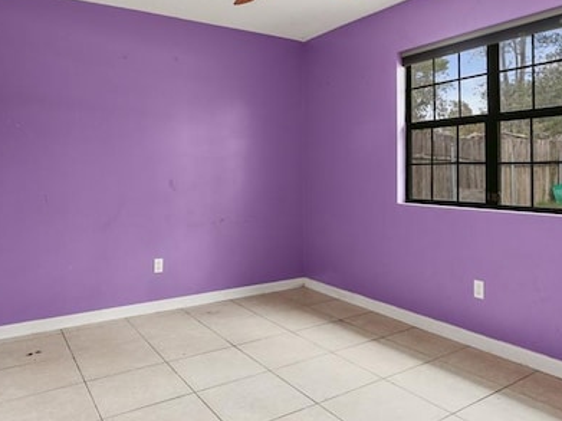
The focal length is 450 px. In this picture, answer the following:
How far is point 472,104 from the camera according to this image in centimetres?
317

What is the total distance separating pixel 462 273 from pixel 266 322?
1.55m

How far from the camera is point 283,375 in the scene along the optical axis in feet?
9.02

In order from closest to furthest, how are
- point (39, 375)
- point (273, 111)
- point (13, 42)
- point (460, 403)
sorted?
point (460, 403)
point (39, 375)
point (13, 42)
point (273, 111)

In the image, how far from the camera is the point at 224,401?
2.46m

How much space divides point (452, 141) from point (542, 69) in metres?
0.81

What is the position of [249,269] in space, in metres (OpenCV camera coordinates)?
(-0.30, 0.56, 4.46)

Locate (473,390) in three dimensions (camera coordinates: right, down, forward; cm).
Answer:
(106, 98, 250)

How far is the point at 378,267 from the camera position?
12.6 feet

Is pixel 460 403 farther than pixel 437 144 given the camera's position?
No

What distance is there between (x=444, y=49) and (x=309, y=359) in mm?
2394

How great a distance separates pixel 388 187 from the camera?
12.2 feet

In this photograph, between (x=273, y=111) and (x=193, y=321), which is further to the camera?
(x=273, y=111)

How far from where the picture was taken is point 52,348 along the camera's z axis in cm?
323

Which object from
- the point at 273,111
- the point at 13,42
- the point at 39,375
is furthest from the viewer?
the point at 273,111

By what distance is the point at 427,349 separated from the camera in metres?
3.06

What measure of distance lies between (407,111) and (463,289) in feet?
4.84

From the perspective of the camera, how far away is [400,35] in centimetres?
347

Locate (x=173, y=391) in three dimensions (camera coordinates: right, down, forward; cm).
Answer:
(-58, 98, 258)

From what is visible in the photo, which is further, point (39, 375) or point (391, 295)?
point (391, 295)

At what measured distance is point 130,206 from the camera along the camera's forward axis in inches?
151

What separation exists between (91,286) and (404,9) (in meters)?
3.33

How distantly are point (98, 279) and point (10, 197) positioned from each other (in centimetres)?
90
